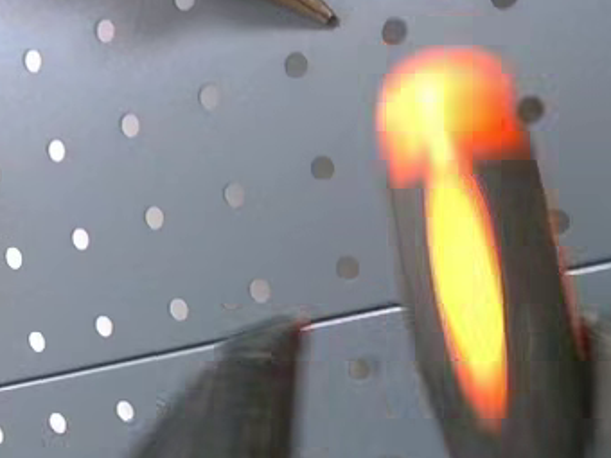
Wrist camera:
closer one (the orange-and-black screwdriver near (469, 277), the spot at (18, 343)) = orange-and-black screwdriver near (469, 277)
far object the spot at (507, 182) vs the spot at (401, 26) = spot at (401, 26)
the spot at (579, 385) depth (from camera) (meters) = 0.096
